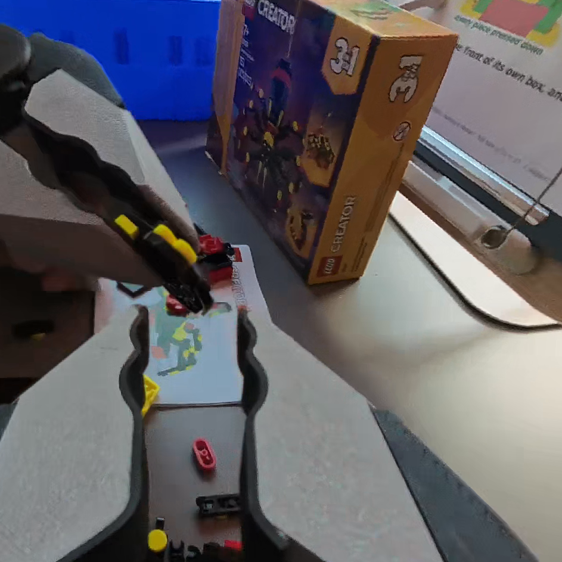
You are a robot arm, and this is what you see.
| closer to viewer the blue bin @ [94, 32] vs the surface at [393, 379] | The surface at [393, 379] |
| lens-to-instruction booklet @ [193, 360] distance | 250 mm |
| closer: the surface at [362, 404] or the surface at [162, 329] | The surface at [362, 404] |
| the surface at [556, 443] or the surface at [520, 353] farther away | The surface at [520, 353] |
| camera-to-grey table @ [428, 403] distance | 264 mm |
